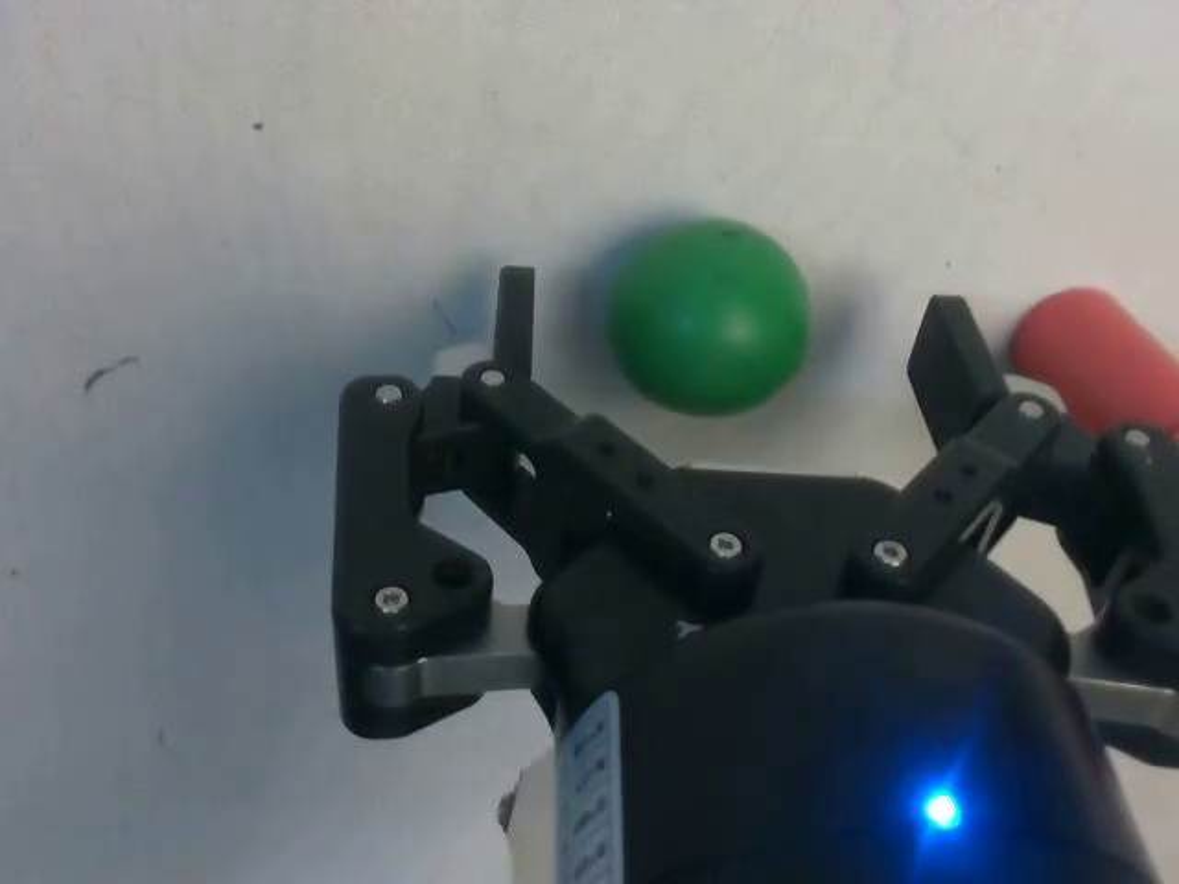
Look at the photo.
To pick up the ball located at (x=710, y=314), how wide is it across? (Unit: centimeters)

4.3 cm

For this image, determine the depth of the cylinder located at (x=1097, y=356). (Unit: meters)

0.259 m

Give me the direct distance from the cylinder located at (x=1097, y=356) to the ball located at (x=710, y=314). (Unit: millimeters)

97 mm

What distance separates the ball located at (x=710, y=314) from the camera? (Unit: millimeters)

226 mm

